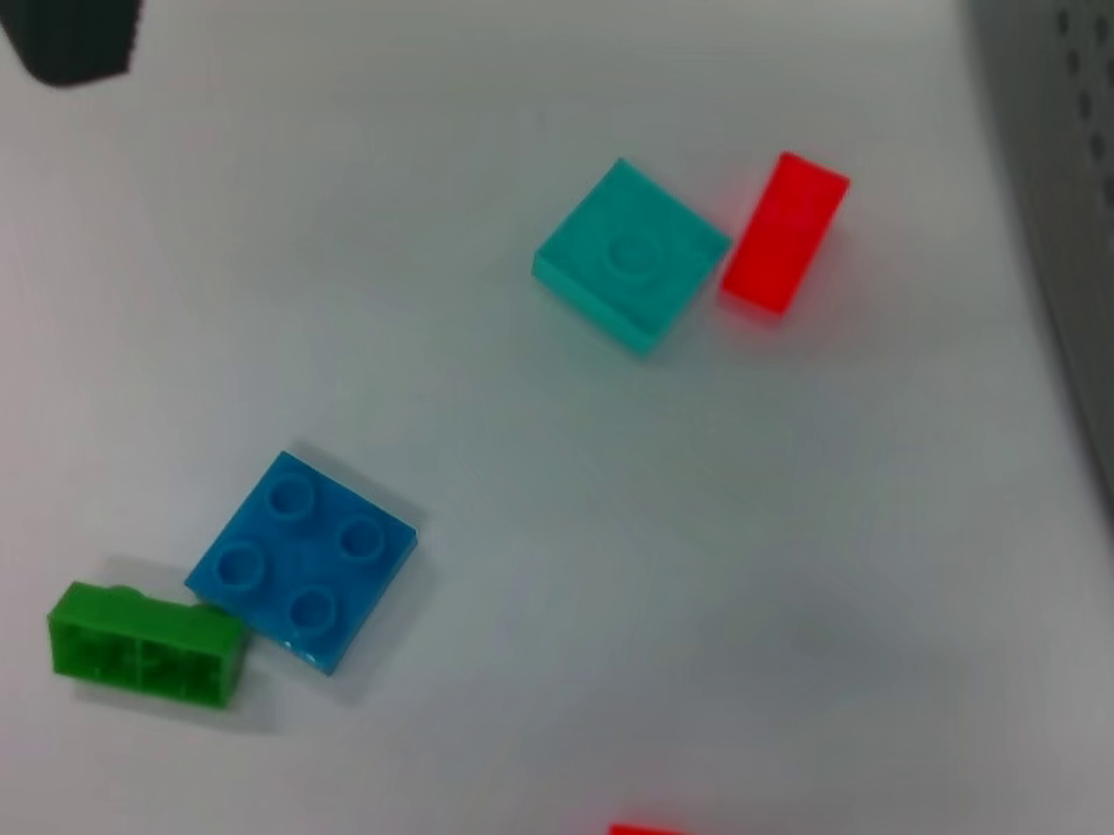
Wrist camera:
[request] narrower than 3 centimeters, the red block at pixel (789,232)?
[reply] Yes
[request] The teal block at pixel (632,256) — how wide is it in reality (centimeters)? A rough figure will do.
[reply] It measures about 3 centimeters.
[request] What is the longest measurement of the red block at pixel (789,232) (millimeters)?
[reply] It measures roughly 32 millimeters.
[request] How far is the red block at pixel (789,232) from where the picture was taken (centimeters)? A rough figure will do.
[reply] The depth is 22 centimeters.
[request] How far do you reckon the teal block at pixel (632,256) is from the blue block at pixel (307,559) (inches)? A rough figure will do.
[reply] Somewhere around 4 inches.
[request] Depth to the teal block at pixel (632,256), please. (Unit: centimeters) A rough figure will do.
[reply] Roughly 22 centimeters.
